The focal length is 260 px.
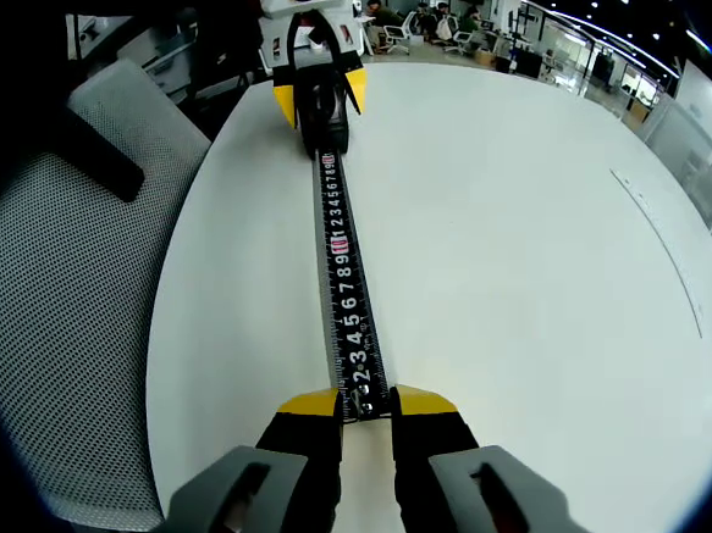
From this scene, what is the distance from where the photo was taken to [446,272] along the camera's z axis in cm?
16.1

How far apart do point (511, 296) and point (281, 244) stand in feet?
0.537

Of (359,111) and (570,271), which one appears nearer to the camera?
(570,271)

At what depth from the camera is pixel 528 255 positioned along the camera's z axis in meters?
0.163

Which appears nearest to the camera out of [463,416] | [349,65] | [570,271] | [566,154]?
[463,416]

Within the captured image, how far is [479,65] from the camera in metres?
2.788

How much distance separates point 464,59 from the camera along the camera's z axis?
2.828m

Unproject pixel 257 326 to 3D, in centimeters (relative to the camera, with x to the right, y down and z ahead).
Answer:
(-6.1, 3.7, 15.0)

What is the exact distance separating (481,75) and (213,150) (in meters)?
0.596

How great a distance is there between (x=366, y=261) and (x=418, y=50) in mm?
4500

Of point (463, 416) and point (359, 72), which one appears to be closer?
point (463, 416)

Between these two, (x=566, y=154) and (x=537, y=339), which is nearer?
(x=537, y=339)

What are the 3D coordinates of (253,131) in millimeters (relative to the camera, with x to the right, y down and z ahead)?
(-139, -184, 298)

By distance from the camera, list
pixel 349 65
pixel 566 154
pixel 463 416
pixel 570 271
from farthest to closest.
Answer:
pixel 566 154
pixel 349 65
pixel 570 271
pixel 463 416

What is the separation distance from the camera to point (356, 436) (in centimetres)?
11.2

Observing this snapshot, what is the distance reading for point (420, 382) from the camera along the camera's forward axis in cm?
12.6

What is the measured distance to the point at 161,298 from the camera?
0.543ft

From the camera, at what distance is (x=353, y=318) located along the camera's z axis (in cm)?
13.5

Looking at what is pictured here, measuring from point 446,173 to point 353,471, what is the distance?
236mm

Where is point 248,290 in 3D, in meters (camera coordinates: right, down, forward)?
(-0.072, 0.016, 0.164)

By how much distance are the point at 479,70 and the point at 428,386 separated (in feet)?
2.374

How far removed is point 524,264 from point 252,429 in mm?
208

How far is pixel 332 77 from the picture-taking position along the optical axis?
7.68 inches
